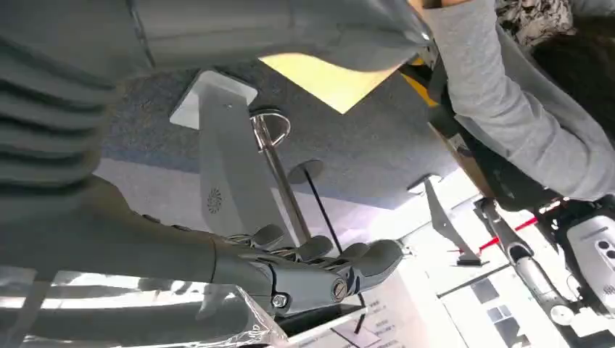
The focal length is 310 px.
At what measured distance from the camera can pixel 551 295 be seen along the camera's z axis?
139.6 cm

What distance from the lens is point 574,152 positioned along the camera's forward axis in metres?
0.554

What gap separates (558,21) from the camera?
25.93 inches

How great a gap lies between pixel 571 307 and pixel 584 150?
120.9 cm

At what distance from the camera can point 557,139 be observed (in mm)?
550

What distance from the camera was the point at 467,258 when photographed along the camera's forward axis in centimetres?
304.1

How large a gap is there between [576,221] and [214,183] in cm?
150.7

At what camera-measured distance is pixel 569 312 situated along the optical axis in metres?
1.346

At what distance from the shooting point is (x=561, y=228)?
4.515ft

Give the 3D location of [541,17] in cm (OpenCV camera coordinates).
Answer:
(49.7, -34.0, 66.1)

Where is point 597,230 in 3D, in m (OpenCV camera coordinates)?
(1.177, 0.220, 1.265)

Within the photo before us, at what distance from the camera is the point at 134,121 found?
1340 millimetres

